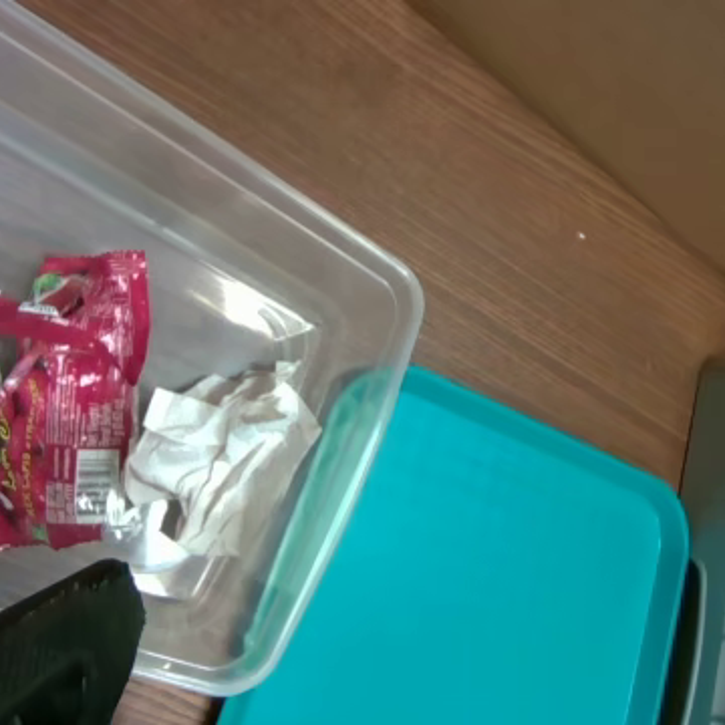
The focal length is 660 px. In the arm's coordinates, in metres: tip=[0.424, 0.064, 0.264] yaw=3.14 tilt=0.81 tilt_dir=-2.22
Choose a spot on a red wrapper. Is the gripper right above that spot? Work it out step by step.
Red wrapper: at (61, 403)
Going straight down, the gripper lands at: (165, 504)
Error right in the image: about -0.046 m
Error up in the image: about 0.044 m
Image right, in the arm's axes = (cos(yaw), sin(yaw)) = (cos(3.14), sin(3.14)) = (-1.000, 0.002)
Image up, in the arm's axes = (-sin(yaw), cos(yaw)) = (-0.002, -1.000)
Move = error right * image right + error up * image up = -0.046 * (-1.000, 0.002) + 0.044 * (-0.002, -1.000) = (0.046, -0.044) m
Goal = tip + move = (0.424, 0.064) + (0.046, -0.044) = (0.470, 0.020) m
Length of the move = sqrt(0.046^2 + (-0.044)^2) = 0.064 m
Lined up (within 0.02 m)? 0.064 >= 0.02, so no
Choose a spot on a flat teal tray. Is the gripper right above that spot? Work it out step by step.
Flat teal tray: at (492, 564)
Going straight down, the gripper lands at: (165, 504)
Error right in the image: about 0.200 m
Error up in the image: about -0.043 m
Image right, in the arm's axes = (cos(yaw), sin(yaw)) = (cos(3.14), sin(3.14)) = (-1.000, 0.002)
Image up, in the arm's axes = (-sin(yaw), cos(yaw)) = (-0.002, -1.000)
Move = error right * image right + error up * image up = 0.200 * (-1.000, 0.002) + (-0.043) * (-0.002, -1.000) = (-0.200, 0.043) m
Goal = tip + move = (0.424, 0.064) + (-0.200, 0.043) = (0.224, 0.107) m
Length of the move = sqrt((-0.200)^2 + 0.043^2) = 0.205 m
Lined up (within 0.02 m)? 0.205 >= 0.02, so no
